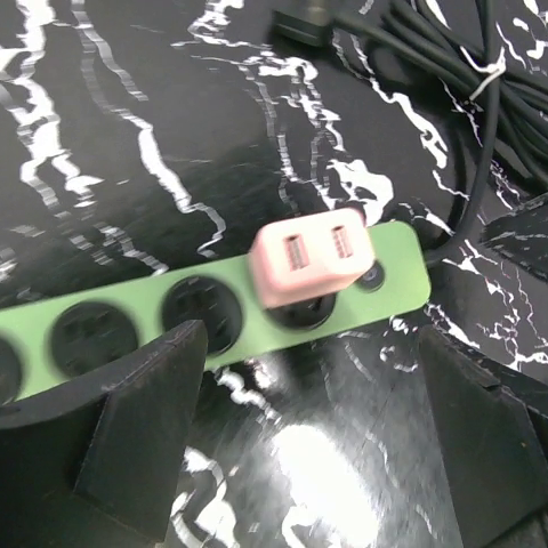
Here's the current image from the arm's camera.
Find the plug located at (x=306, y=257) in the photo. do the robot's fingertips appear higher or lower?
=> In the photo, the robot's fingertips appear lower than the plug located at (x=306, y=257).
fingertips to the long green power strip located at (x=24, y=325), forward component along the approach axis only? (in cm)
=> It's 1.8cm.
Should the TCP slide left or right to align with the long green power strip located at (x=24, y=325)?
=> Left, no doubt.
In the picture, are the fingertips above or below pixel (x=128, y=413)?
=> The fingertips appear above pixel (x=128, y=413) in the picture.
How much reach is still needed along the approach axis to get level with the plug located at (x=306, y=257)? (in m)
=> 0.027m more.
